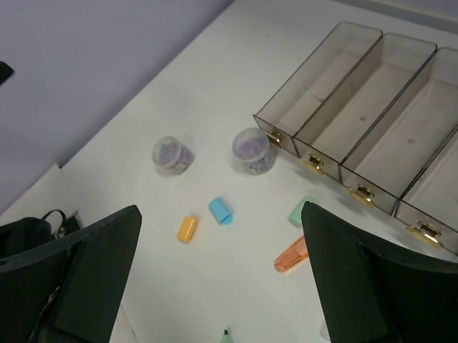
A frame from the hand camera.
how far do the fingers have to go forward to get to the brass-coloured clasp at <363, 194>
a: 12.8 cm b: 2.6 cm c: 5.8 cm d: 28.1 cm
Answer:
a
Which way is the brass-coloured clasp at <363, 194> from the gripper, left or right?
a: right b: left
Answer:
a
